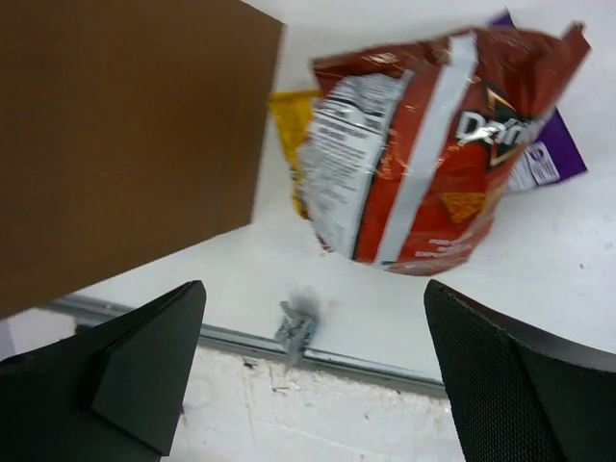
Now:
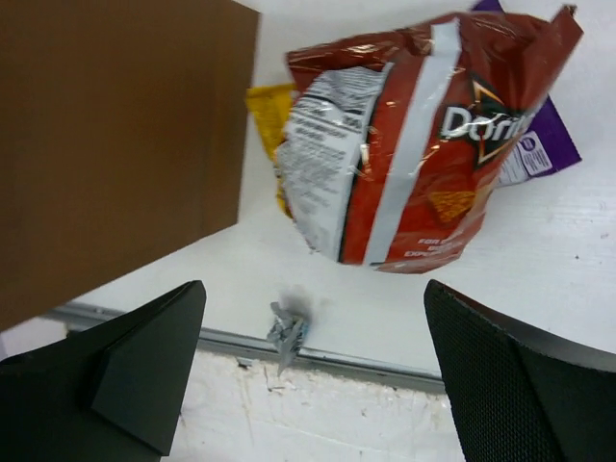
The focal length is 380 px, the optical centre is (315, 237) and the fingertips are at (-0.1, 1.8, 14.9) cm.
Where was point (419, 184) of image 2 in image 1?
[433, 184]
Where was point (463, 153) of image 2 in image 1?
[476, 156]
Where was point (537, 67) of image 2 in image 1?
[548, 78]
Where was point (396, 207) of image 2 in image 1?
[410, 206]
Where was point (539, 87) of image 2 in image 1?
[549, 95]
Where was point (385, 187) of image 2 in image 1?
[401, 186]
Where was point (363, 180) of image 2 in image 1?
[380, 179]
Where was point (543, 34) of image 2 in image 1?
[553, 49]
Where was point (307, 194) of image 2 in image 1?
[326, 192]
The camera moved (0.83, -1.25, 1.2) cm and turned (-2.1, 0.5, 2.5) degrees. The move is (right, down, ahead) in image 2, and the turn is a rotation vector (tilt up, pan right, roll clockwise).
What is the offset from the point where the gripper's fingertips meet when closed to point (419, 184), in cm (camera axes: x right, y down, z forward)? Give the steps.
Match in image 1: (433, 184)
Lens distortion: small
Without the rotation = (433, 184) rotated by (2.1, -0.5, -2.5) degrees = (427, 165)
Parallax in y = 165 - 184 = -19 px
Pixels from centre = 165 - 237 = -72 px
Depth = (focal length * move down - pixels from centre * move ahead) / parallax = (380 * (-1.25) - (-72) * 1.2) / (-19) = (-475 - (-86.4)) / (-19) = -388.6 / (-19) = 20.5 cm
Right of the camera = (x - centre x) * depth / focal length = (419 - 315) * 20.5 / 380 = 5.6 cm
Down from the camera = (y - centre y) * depth / focal length = (184 - 237) * 20.5 / 380 = -2.9 cm
From the fingertips = (right, down, depth) - fingertips = (5.6, -2.9, 20.5) - (-0.1, 1.8, 14.9) = (5.7, -4.7, 5.6) cm
Would the fingertips close on that exact spot? no
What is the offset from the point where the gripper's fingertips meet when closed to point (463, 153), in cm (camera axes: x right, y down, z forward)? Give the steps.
Match in image 1: (476, 156)
Lens distortion: small
Without the rotation = (476, 156) rotated by (2.1, -0.5, -2.5) degrees = (470, 135)
Parallax in y = 135 - 153 = -18 px
Pixels from centre = 135 - 237 = -102 px
Depth = (focal length * move down - pixels from centre * move ahead) / parallax = (380 * (-1.25) - (-102) * 1.2) / (-18) = (-475 - (-122.4)) / (-18) = -352.6 / (-18) = 19.6 cm
Right of the camera = (x - centre x) * depth / focal length = (463 - 315) * 19.6 / 380 = 7.6 cm
Down from the camera = (y - centre y) * depth / focal length = (153 - 237) * 19.6 / 380 = -4.3 cm
From the fingertips = (right, down, depth) - fingertips = (7.6, -4.3, 19.6) - (-0.1, 1.8, 14.9) = (7.7, -6.1, 4.7) cm
Would the fingertips close on that exact spot? no
